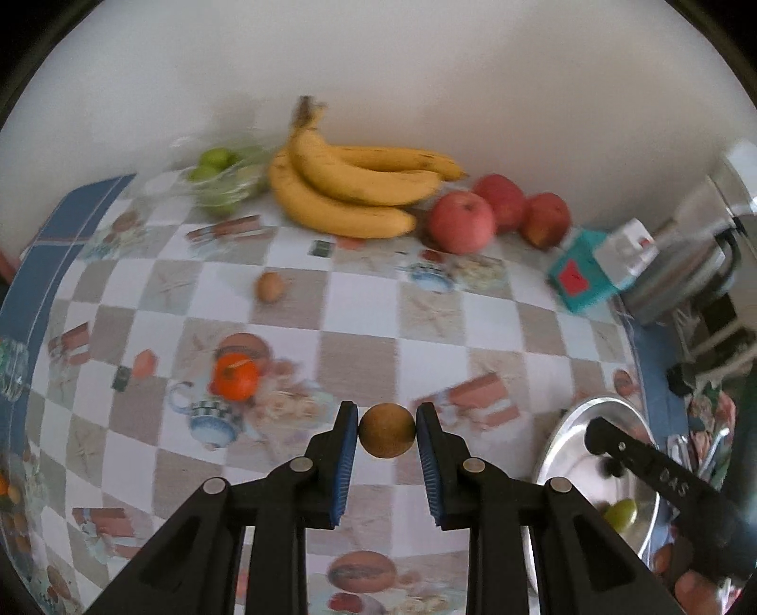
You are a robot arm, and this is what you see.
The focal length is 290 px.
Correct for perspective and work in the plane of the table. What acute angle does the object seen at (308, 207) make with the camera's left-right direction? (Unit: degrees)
roughly 22 deg
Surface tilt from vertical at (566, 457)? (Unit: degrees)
roughly 86 deg
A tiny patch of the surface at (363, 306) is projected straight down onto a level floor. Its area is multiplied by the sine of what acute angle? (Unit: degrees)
roughly 90 deg
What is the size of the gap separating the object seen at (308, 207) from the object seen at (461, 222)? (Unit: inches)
roughly 0.6 inches
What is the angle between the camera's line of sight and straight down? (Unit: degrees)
roughly 31 deg
